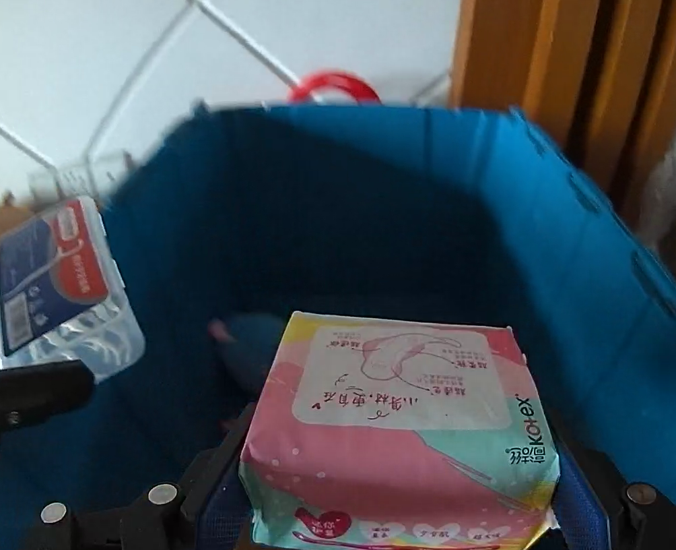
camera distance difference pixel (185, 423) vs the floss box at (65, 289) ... 0.231 m
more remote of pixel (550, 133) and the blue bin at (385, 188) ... pixel (550, 133)
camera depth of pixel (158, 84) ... 0.638 m
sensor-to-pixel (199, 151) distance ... 0.435 m
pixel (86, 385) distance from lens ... 0.124 m
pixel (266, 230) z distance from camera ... 0.578 m
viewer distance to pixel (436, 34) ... 0.634 m
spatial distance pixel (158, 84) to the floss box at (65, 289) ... 0.652 m
